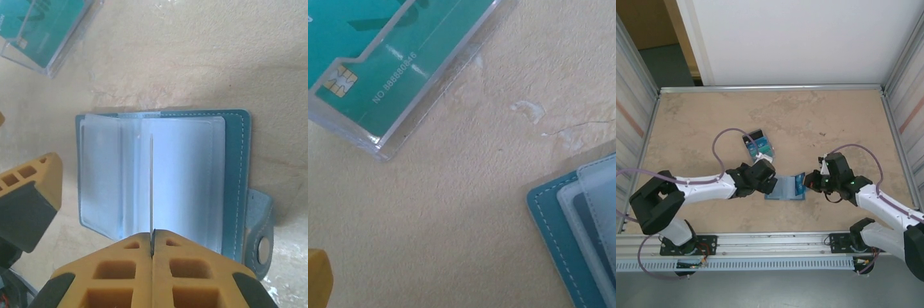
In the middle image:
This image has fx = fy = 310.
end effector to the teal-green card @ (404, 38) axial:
7 cm.
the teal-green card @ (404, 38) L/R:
Left.
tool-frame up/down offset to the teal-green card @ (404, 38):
Up 5 cm.
